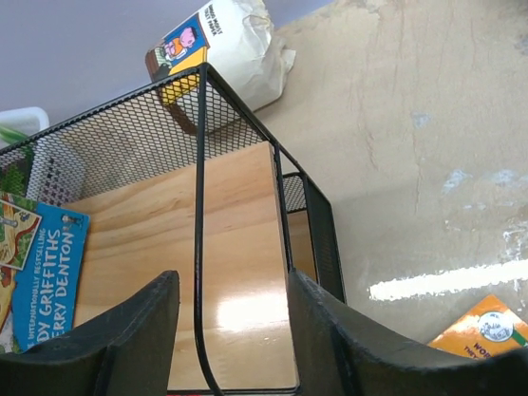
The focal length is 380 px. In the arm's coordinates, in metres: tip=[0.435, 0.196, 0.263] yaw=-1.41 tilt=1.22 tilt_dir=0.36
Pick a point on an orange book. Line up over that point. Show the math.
Orange book: pixel (488, 331)
Where the gripper would land: (354, 317)
Error right in the picture ≈ 0.105 m
Error up in the picture ≈ -0.016 m
Picture right, in the arm's axes = (cos(yaw), sin(yaw)) = (cos(-1.41), sin(-1.41)) = (0.160, -0.987)
Picture up, in the arm's axes = (-sin(yaw), cos(yaw)) = (0.987, 0.160)
Move = error right × picture right + error up × picture up = 0.105 × (0.160, -0.987) + (-0.016) × (0.987, 0.160) = (0.001, -0.106) m
New position = tip + move = (0.435, 0.196) + (0.001, -0.106) = (0.436, 0.090) m
Length of the move = √(0.001² + (-0.106)²) = 0.106 m
Lined up already (within 0.02 m)? 0.106 ≥ 0.02, so no
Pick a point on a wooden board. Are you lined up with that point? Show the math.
Wooden board: pixel (142, 220)
Where the gripper would land: (354, 317)
Error right in the picture ≈ -0.113 m
Error up in the picture ≈ 0.063 m
Picture right, in the arm's axes = (cos(yaw), sin(yaw)) = (cos(-1.41), sin(-1.41)) = (0.160, -0.987)
Picture up, in the arm's axes = (-sin(yaw), cos(yaw)) = (0.987, 0.160)
Move = error right × picture right + error up × picture up = -0.113 × (0.160, -0.987) + 0.063 × (0.987, 0.160) = (0.044, 0.122) m
New position = tip + move = (0.435, 0.196) + (0.044, 0.122) = (0.479, 0.318) m
Length of the move = √(0.044² + 0.122²) = 0.130 m
Lined up (within 0.02 m)? 0.130 ≥ 0.02, so no
